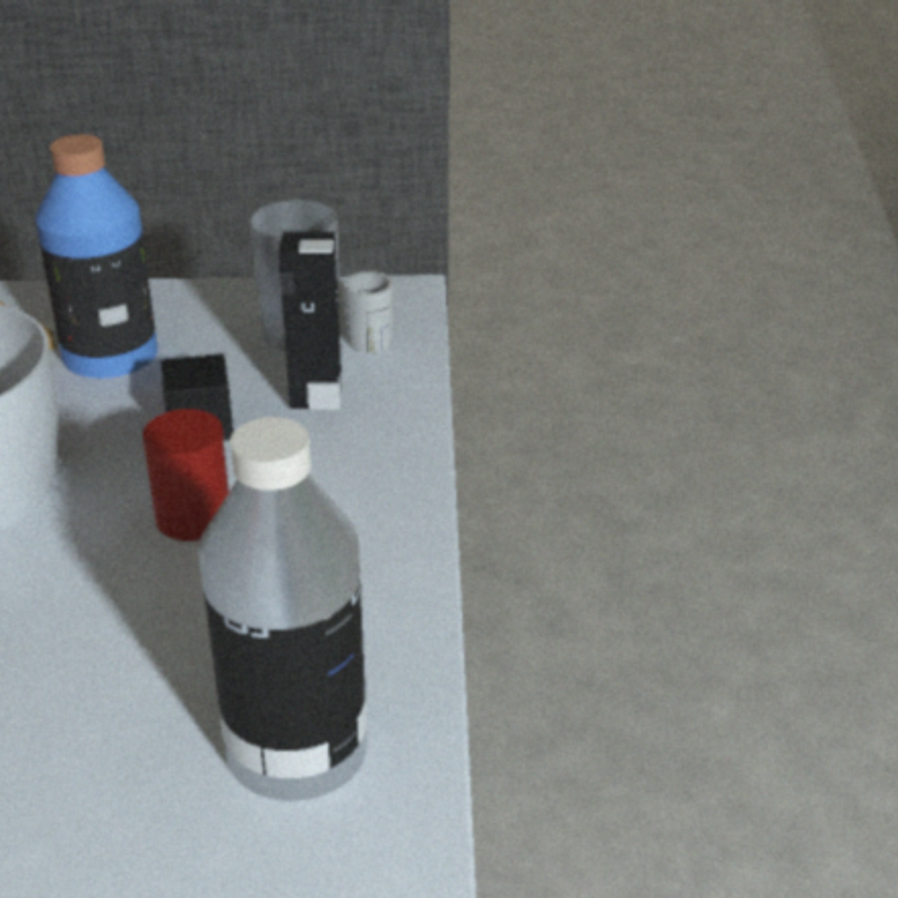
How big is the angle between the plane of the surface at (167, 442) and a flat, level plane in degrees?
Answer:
Approximately 2 degrees.
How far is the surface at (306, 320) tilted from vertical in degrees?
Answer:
Approximately 0 degrees.
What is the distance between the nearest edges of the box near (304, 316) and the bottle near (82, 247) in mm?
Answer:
Approximately 100 millimetres.
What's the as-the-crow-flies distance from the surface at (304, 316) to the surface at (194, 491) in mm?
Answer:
Approximately 140 millimetres.
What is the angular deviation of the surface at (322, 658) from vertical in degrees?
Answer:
Approximately 0 degrees.
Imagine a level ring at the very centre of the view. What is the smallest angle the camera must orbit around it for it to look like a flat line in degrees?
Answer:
Approximately 35 degrees.
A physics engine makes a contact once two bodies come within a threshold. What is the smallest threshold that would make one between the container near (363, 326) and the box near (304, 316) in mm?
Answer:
Approximately 41 millimetres.
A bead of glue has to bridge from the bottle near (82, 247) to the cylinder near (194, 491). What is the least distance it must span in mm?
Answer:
Approximately 140 millimetres.
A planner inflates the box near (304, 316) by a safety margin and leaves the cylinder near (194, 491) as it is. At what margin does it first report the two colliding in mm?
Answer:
Approximately 95 millimetres.
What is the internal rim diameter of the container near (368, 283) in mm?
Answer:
Approximately 27 millimetres.
